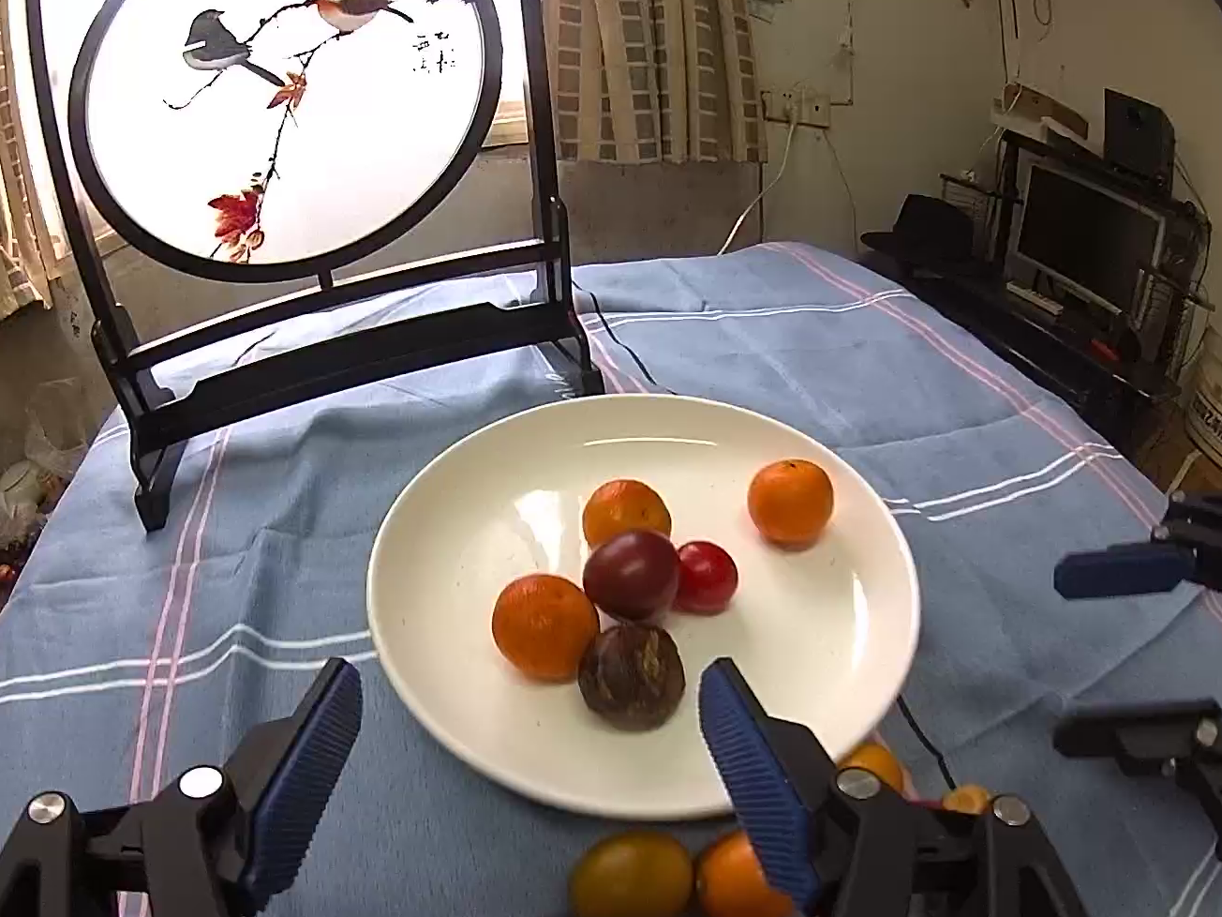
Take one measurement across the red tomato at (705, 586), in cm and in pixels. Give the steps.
Physical span ≈ 3.2 cm
Edges: (704, 613), (709, 542)
Apparent span = √((709 - 704)² + (613 - 542)²) = 71 px
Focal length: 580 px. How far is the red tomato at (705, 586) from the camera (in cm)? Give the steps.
Distance = focal length · physical span / apparent span = 580 · 3.2 / 71 = 26.1 cm
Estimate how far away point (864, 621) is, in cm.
23.0
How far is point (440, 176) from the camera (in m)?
0.351
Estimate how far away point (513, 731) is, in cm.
21.5
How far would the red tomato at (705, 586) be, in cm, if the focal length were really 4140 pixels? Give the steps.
Distance = focal length · physical span / apparent span = 4140 · 3.2 / 71 = 186.6 cm
